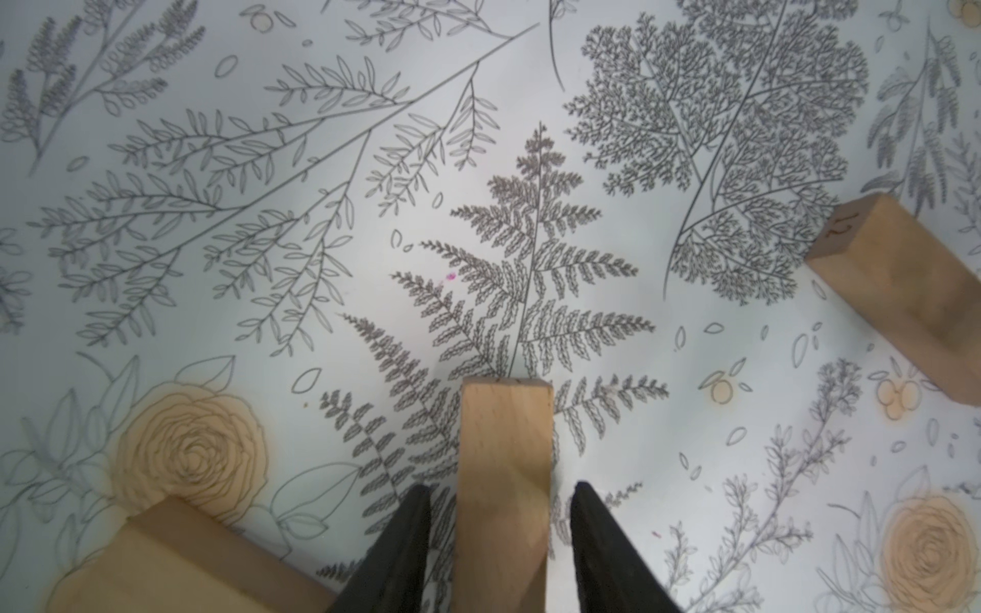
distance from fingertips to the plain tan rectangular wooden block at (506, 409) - 26 millimetres
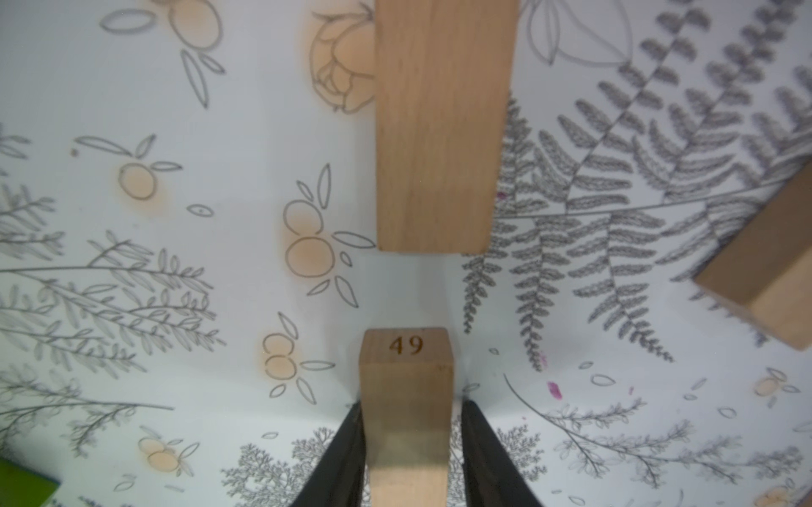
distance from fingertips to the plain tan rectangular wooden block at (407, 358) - 33 millimetres
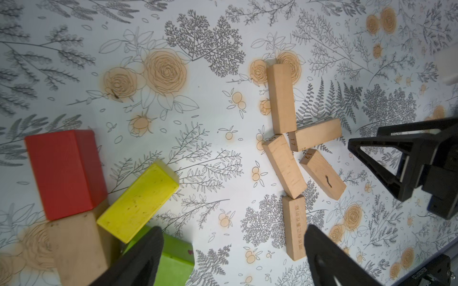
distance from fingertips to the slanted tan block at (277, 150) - 116 millimetres
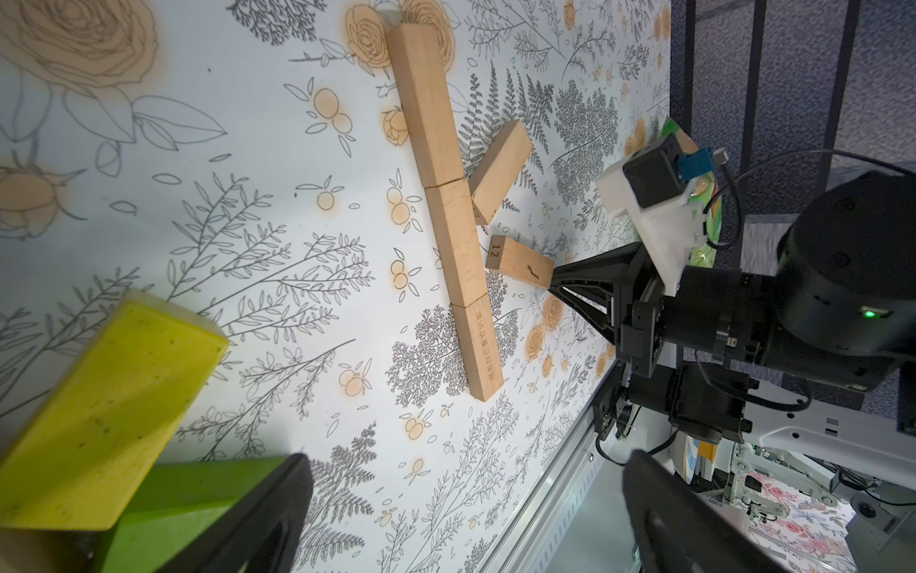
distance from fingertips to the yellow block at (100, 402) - 104 millimetres
